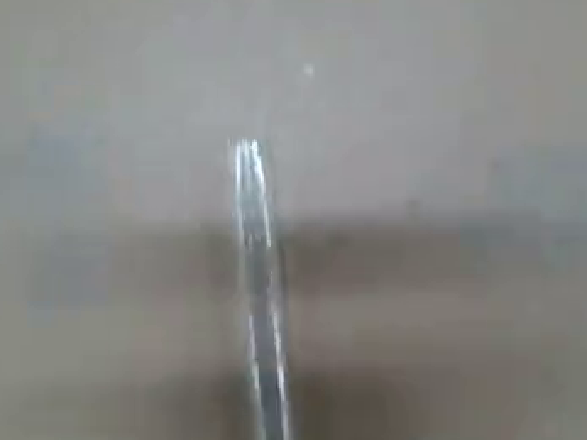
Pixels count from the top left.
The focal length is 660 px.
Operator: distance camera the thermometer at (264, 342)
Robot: 28.1 centimetres.
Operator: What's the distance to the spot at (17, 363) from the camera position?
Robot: 28.2 centimetres.
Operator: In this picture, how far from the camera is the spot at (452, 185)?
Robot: 27.7 centimetres.
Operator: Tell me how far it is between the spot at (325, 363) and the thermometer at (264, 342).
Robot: 2.8 centimetres.
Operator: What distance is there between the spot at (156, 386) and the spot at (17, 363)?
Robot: 6.1 centimetres.
